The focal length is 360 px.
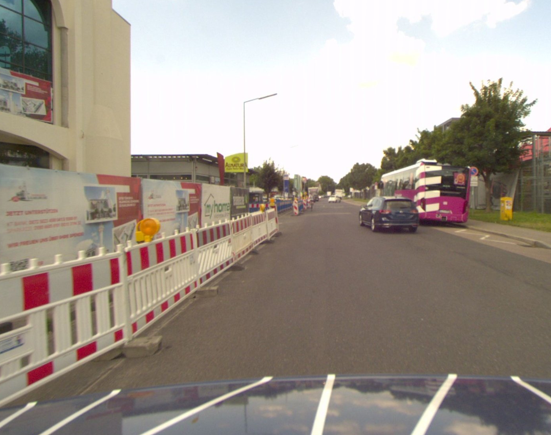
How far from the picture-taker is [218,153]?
31873mm

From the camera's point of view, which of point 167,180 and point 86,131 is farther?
point 167,180

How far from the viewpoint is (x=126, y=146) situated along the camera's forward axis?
68.2 ft

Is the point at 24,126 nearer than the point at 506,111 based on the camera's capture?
Yes

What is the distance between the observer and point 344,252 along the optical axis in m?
10.1

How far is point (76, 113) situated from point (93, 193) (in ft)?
40.8

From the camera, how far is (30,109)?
1612cm

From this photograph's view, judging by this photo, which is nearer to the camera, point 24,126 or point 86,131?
point 24,126

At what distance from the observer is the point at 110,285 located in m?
3.78

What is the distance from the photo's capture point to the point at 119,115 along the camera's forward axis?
2072 centimetres

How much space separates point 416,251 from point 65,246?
8.01 metres

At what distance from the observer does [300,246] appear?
12083 millimetres

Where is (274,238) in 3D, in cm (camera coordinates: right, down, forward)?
(8, 78, 1420)

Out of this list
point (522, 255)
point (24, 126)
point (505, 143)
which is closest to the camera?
point (522, 255)

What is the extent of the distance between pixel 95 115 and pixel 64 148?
322cm

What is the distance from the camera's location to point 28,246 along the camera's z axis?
17.1 feet

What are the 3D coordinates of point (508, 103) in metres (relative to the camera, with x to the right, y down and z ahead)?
(15.27, -7.39, 20.90)

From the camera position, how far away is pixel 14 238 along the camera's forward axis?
4.98 m

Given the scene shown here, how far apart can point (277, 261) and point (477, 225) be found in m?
13.3

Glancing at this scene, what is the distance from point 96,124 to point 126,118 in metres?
3.30

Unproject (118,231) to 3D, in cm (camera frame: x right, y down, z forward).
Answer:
(-281, 23, 723)

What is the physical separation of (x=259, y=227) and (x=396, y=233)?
6.14 meters

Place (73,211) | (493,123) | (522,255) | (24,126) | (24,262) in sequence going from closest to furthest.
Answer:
(24,262) → (73,211) → (522,255) → (24,126) → (493,123)
